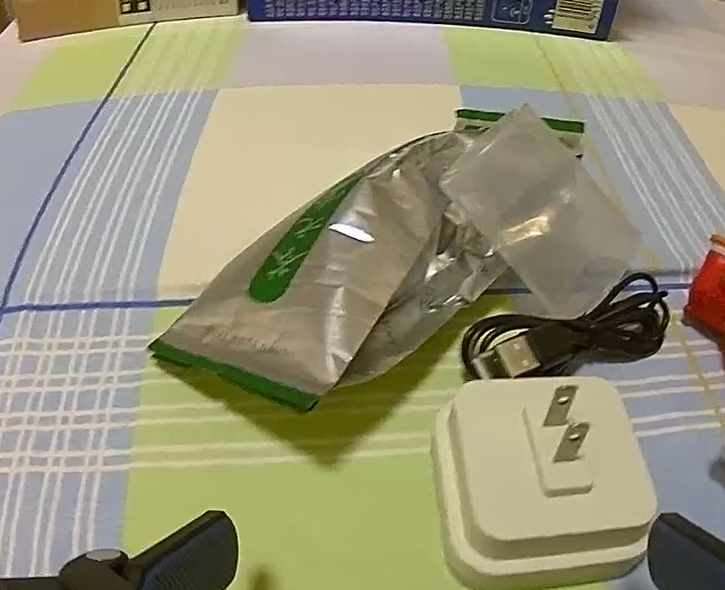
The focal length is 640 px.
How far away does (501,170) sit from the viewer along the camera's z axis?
0.768ft

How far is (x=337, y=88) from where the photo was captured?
36.9cm

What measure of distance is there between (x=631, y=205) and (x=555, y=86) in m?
0.12

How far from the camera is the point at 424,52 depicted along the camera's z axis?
1.346 feet

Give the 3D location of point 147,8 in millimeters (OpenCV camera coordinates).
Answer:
(-166, -217, 433)

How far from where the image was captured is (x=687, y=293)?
262 mm

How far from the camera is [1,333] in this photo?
23.6 cm

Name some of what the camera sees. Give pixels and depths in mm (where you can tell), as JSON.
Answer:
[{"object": "cable", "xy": [574, 339]}, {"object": "checked table", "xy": [35, 300], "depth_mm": 248}, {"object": "foil bag", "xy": [326, 283], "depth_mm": 208}, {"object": "charger", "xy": [549, 489], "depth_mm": 162}]

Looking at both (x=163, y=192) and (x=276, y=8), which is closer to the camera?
(x=163, y=192)

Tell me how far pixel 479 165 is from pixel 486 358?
0.239 ft

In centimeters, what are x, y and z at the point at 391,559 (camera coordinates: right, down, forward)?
(0.7, 7.8, 17.8)

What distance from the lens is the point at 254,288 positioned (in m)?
0.22

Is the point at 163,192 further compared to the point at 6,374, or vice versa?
the point at 163,192

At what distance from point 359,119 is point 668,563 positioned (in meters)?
0.29

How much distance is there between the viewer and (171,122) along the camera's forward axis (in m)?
0.34

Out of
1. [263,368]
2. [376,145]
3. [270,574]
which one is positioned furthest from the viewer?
[376,145]

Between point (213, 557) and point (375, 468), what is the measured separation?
0.09 meters

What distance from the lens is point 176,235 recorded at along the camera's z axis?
277 mm
